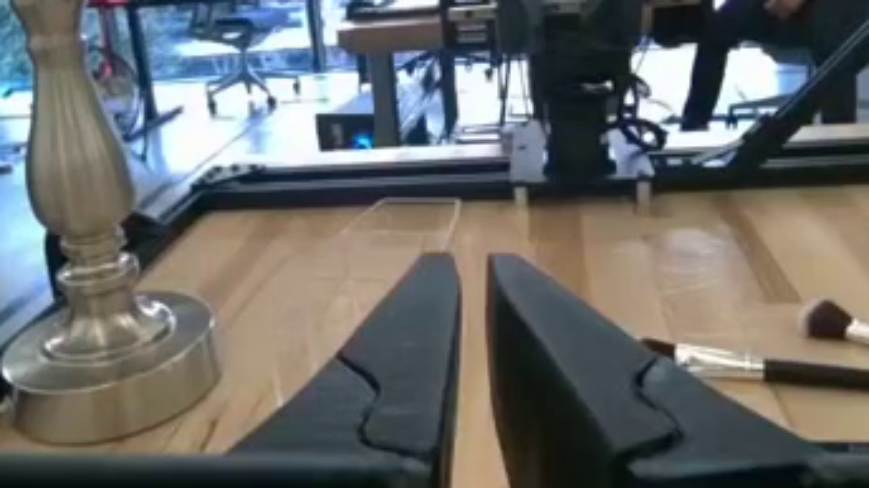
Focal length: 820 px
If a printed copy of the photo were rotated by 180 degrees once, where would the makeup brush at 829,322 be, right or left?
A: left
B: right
A
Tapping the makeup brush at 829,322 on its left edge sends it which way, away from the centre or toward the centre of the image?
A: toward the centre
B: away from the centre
B
